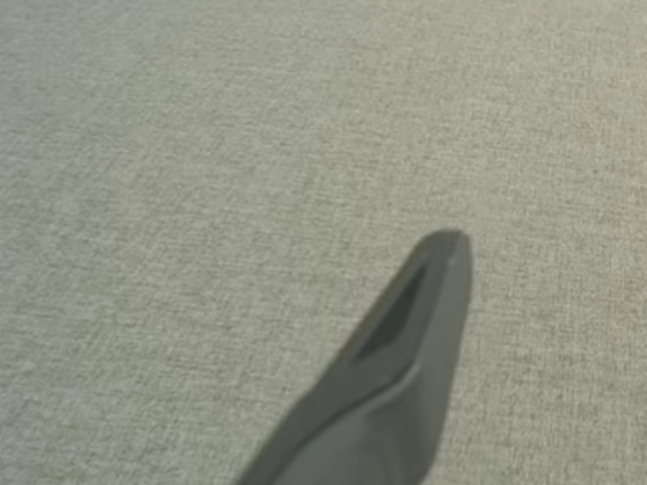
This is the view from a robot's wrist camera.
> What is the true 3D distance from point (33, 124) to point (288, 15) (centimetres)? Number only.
11.5
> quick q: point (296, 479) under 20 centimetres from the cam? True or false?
true
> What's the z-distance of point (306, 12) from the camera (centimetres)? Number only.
37.3
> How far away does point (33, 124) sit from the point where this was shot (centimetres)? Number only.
31.3
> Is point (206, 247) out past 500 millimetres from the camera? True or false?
false
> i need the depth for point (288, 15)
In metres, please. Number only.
0.371
